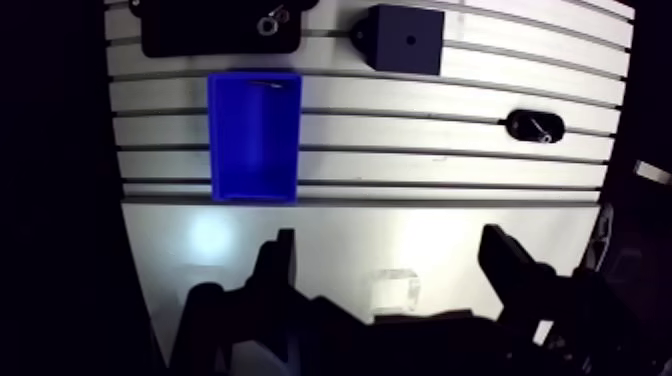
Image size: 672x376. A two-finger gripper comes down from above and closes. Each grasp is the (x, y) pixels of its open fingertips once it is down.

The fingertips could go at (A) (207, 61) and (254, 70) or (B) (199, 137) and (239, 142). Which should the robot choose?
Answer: B

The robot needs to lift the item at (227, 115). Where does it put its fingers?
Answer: [[275, 142], [318, 127]]

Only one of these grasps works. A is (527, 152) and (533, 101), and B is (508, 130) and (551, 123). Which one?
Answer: A

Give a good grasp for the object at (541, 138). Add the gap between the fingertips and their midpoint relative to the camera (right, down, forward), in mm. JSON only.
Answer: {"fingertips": [[532, 145], [538, 108]], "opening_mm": 58, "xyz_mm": [312, -95, 492]}

